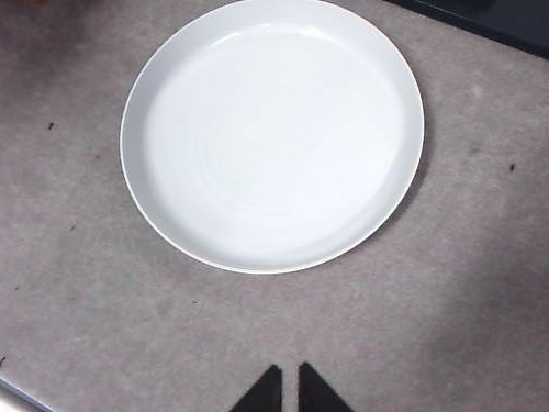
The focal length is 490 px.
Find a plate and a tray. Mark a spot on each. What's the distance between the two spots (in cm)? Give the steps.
Plate: pixel (272, 132), depth ≈ 32.0 cm
Tray: pixel (542, 28), depth ≈ 31.6 cm
Difference in the image plane ≈ 18.4 cm
Depth difference = 32.0 − 31.6 = 0.4 cm
Distance = √(difference in the image plane² + depth difference²) = √(18.4² + 0.4²) = 18.4 cm
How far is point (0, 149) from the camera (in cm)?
33.9
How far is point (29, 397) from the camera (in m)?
0.295
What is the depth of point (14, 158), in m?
0.336
